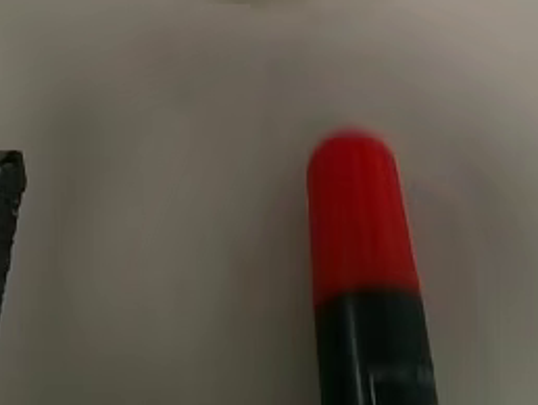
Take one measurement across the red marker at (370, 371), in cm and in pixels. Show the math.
Real size ~ 1.8 cm
Edges: (319, 377), (433, 365)
Apparent size = sqrt((433 - 319)**2 + (377 - 365)**2) = 115 px
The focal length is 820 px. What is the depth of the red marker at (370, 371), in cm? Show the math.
Distance from the camera = focal length * real size / apparent size = 820 * 1.8 / 115 = 12.8 cm
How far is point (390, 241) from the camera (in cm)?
14.4
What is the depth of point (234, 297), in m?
0.15
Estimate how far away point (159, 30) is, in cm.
19.1
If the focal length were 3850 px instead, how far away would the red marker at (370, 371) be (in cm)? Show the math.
Distance from the camera = focal length * real size / apparent size = 3850 * 1.8 / 115 = 60.3 cm
